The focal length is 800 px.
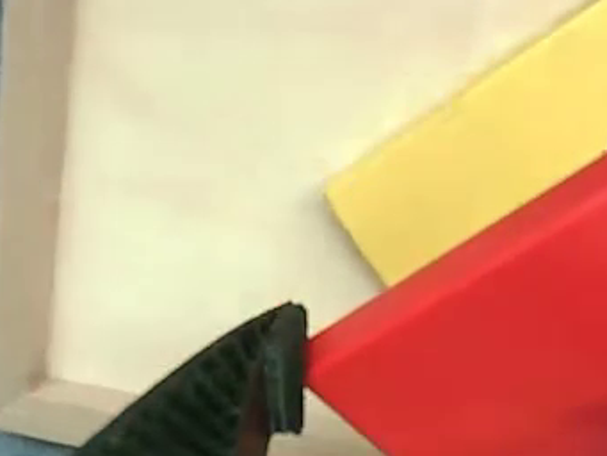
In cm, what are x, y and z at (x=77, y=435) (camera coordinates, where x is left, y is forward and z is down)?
(4.7, 17.6, 4.3)

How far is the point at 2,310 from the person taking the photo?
17.1 centimetres

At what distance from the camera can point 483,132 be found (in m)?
0.142

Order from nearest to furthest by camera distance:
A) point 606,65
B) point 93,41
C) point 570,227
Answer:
point 570,227 → point 606,65 → point 93,41

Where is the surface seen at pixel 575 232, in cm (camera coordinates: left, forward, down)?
(-3.4, 9.9, 0.1)

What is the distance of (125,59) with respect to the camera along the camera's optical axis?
0.156 meters

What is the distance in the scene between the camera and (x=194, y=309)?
16.7 cm

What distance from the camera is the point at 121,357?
17.2 cm

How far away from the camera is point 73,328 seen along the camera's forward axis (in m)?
0.172

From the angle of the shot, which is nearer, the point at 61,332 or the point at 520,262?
the point at 520,262

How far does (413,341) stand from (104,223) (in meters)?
0.079

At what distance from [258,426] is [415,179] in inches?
2.31

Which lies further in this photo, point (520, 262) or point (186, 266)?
point (186, 266)

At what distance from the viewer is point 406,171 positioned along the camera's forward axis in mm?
147

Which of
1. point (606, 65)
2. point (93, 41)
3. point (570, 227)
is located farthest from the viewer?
point (93, 41)

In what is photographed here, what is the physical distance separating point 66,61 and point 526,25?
8.8 cm

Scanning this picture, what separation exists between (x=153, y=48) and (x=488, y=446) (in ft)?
0.306

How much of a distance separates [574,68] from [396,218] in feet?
0.138

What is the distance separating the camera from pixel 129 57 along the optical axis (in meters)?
0.155

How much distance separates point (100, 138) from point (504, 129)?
0.078 metres

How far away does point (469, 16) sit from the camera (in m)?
0.143

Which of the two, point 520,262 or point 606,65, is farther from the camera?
point 606,65

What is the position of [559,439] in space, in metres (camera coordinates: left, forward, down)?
(-0.038, 0.120, 0.032)
